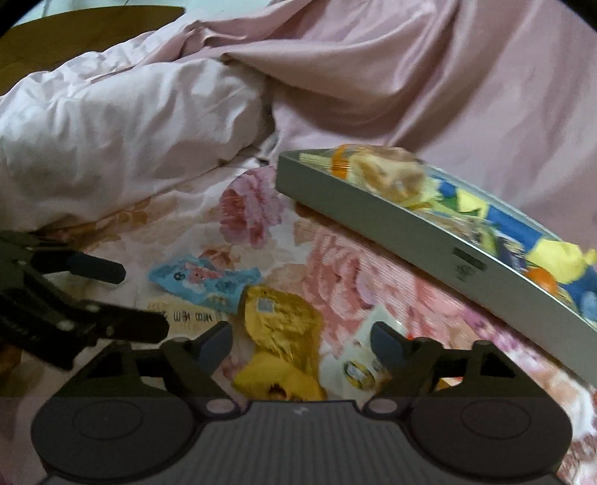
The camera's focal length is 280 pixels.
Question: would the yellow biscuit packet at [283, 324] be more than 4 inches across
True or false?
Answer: false

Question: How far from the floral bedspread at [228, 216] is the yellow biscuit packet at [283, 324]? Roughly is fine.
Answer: ~6 inches

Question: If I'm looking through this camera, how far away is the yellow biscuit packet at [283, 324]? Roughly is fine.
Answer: ~8 inches

